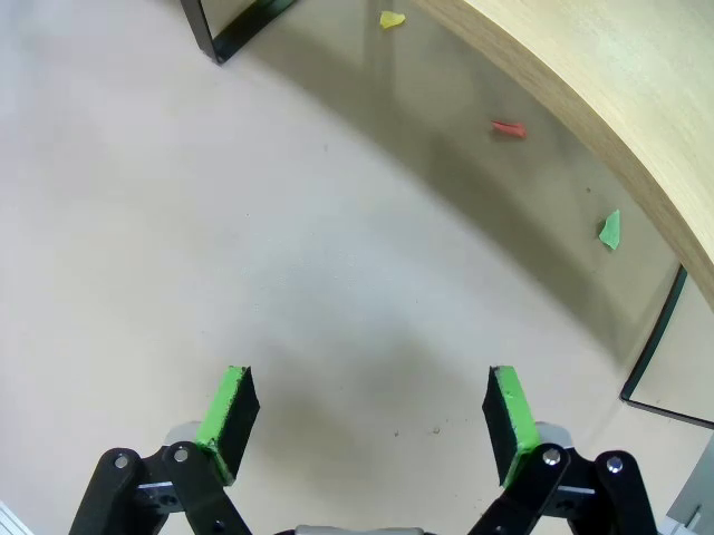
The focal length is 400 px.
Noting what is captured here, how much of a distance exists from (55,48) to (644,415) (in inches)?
22.93

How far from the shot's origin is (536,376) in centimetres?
25.6

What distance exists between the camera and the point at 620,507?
0.06 meters

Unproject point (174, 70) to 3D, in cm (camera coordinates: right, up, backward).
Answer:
(-12.9, 14.4, -23.9)

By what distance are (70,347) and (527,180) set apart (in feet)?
1.10

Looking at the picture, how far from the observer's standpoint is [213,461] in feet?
0.32

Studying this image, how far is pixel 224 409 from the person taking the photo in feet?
0.36

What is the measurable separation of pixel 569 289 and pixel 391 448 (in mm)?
166

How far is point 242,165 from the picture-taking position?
0.792 ft

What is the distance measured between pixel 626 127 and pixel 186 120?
247mm

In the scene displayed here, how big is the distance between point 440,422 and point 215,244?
182mm

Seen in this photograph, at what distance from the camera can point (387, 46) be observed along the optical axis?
25.6 centimetres

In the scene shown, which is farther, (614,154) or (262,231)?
(262,231)

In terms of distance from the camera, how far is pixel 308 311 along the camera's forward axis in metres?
0.24

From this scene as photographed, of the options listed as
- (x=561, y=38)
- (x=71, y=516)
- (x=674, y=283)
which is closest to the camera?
(x=561, y=38)

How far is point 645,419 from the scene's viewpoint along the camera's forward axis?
0.873 feet

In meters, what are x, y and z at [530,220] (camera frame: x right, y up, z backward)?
(0.120, 0.038, -0.261)

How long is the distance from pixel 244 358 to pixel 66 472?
0.569ft

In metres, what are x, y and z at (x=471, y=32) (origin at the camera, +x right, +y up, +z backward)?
(0.034, 0.072, -0.101)

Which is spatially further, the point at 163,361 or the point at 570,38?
the point at 163,361

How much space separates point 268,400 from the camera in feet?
0.78

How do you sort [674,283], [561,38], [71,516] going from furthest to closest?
[674,283]
[71,516]
[561,38]

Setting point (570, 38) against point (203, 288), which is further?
point (203, 288)
